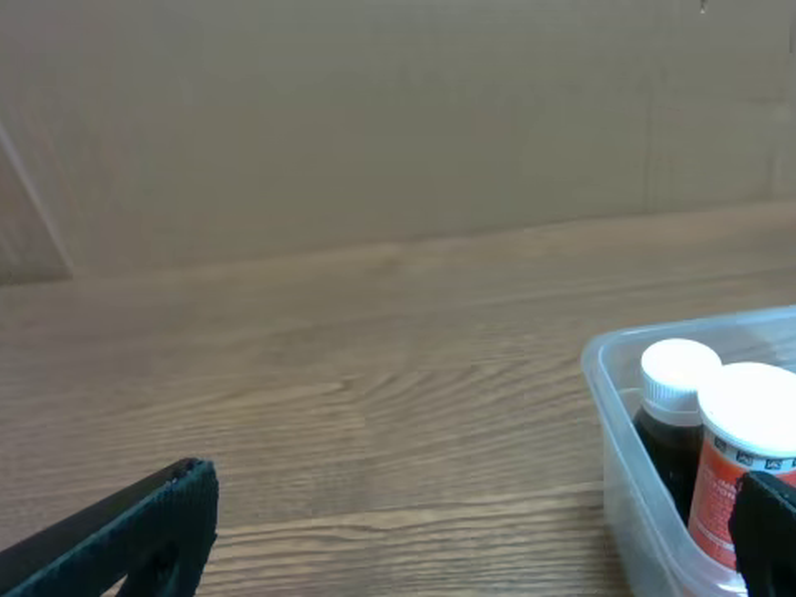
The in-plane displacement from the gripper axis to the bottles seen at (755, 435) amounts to 0.075 metres to the right and 0.021 metres down.
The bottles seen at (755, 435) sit 0.087 metres from the gripper's fingertips.
